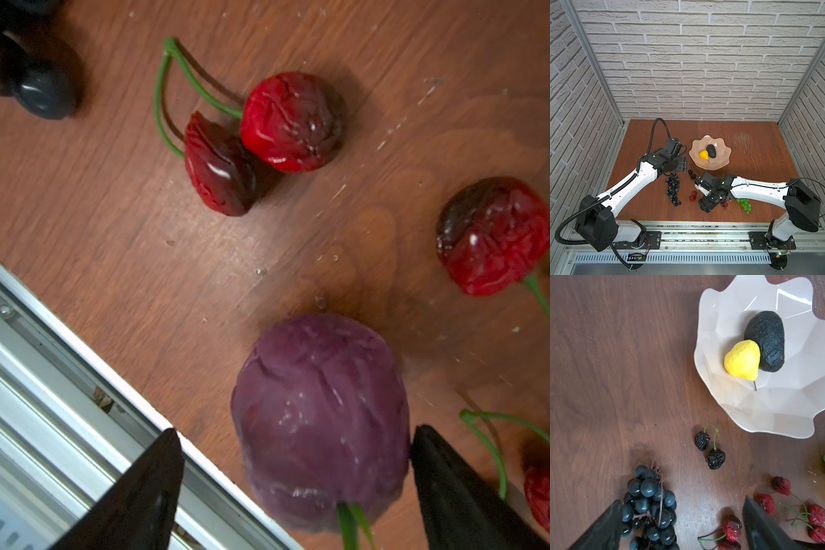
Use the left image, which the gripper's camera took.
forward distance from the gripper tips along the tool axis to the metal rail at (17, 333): 7.1 centimetres
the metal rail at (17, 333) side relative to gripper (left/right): Left
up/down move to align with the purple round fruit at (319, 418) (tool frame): Up by 2.4 centimetres
